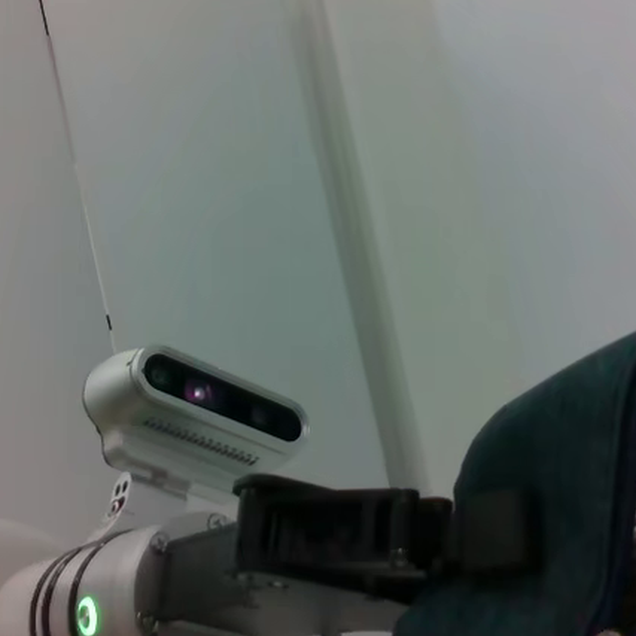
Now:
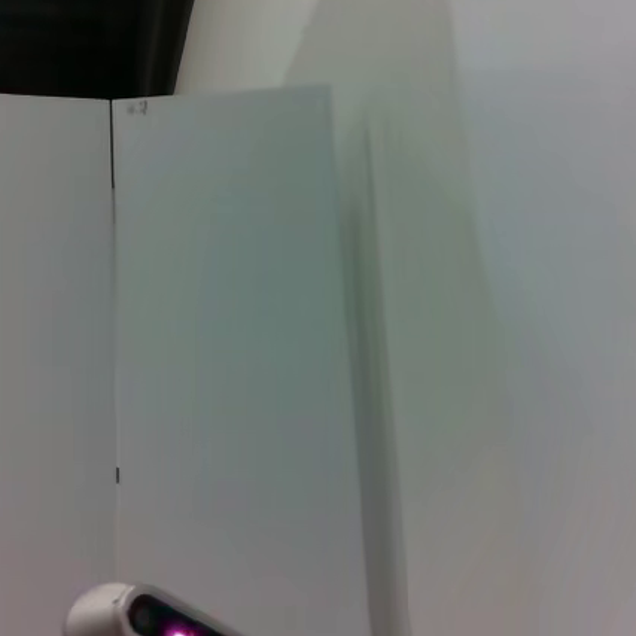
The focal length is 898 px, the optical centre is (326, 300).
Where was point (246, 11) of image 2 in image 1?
out of view
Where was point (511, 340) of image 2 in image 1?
[483, 110]
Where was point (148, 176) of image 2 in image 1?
[82, 3]
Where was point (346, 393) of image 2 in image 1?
[323, 203]
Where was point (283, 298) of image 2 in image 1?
[246, 114]
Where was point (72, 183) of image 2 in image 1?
[3, 22]
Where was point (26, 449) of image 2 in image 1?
[14, 301]
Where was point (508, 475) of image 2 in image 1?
[494, 248]
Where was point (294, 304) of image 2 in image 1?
[257, 119]
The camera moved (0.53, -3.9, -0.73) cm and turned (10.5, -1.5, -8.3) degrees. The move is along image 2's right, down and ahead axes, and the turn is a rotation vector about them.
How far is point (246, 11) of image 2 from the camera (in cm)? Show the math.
In image 1: out of view, so can't triangulate
Estimated depth ≈ 246.5 cm
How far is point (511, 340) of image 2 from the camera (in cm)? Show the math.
In image 1: (483, 110)
Lens distortion: small
With the camera's turn undone = (483, 110) rotated by (-10.5, 1.5, 8.3) degrees = (518, 302)
Shift in y = 302 − 340 = -38 px
Pixels from centre = 302 − 300 = 2 px
Depth = (focal length × move down − pixels from centre × move ahead) ÷ shift = (898 × (-3.9) − 2 × (-0.73)) ÷ (-38) = (-3502.2 − (-1.46)) ÷ (-38) = -3500.74 ÷ (-38) = 92.1 cm
